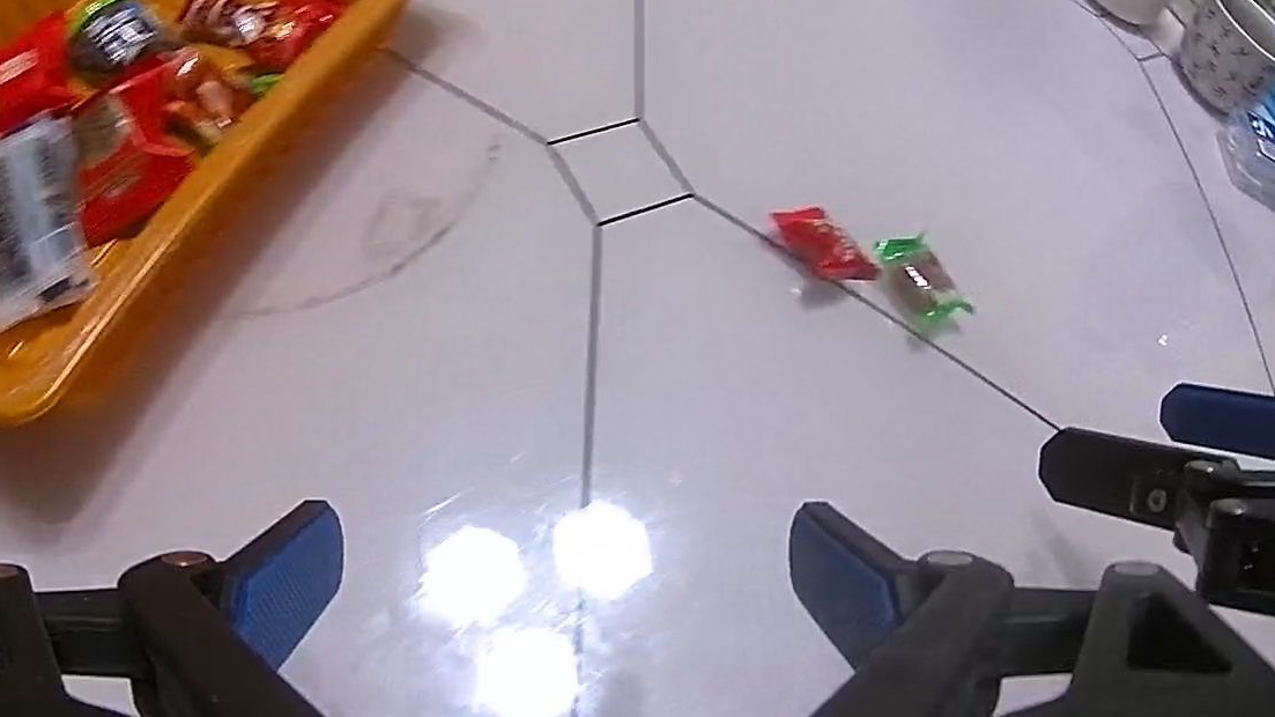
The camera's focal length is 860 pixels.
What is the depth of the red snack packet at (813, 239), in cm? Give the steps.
Real span ≈ 4.0 cm
Opposite edges: (783, 209), (854, 280)
Apparent span = √((854 - 783)² + (280 - 209)²) = 100 px
Depth = focal length × real span / apparent span = 860 × 4.0 / 100 = 34.4 cm
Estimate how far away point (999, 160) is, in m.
0.402
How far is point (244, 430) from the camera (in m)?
0.270
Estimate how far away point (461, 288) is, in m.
0.312
